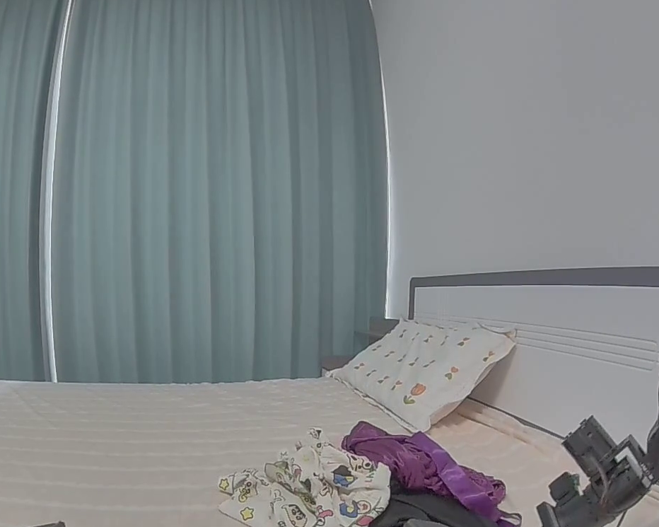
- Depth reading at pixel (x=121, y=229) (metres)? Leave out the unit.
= 1.65
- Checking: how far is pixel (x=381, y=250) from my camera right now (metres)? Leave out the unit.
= 2.04
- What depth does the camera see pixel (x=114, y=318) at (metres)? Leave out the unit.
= 1.59
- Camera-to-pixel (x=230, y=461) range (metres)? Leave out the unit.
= 0.69
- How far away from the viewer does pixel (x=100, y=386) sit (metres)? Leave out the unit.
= 1.20
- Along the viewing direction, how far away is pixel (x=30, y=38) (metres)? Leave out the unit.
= 1.57
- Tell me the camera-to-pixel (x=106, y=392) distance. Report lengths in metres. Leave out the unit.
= 1.13
